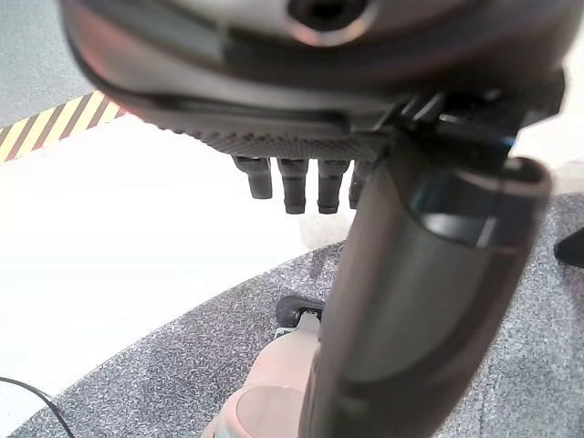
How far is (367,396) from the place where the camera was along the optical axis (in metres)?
0.120

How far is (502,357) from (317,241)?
0.384m

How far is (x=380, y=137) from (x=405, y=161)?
1.2 centimetres

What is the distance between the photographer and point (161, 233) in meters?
0.526

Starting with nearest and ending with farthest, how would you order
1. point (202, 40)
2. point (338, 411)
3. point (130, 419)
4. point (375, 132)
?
point (202, 40)
point (375, 132)
point (338, 411)
point (130, 419)

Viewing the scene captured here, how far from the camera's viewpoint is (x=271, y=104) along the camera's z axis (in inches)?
3.39

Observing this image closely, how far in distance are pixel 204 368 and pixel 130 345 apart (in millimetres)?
139

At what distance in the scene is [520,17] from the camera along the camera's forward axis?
0.071 m

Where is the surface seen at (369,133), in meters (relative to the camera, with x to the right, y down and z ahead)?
(0.023, -0.034, 0.096)

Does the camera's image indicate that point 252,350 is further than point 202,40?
Yes

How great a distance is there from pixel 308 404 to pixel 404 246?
0.117 meters

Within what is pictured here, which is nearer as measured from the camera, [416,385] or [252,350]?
[416,385]

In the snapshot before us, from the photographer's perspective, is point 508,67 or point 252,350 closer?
point 508,67

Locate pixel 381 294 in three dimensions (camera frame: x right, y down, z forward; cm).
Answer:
(3.0, 2.4, 10.4)

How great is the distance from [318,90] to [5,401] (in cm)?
74.8

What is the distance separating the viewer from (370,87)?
8.1 cm

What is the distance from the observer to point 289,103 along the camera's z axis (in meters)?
0.086

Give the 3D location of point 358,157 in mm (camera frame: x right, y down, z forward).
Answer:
(23, -31, 116)

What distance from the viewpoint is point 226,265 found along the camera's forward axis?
51.4 cm

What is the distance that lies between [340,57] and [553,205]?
2.144 ft

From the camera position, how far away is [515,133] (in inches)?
3.54

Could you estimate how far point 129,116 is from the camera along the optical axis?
56.7 cm

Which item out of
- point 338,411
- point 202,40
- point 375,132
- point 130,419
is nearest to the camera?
point 202,40
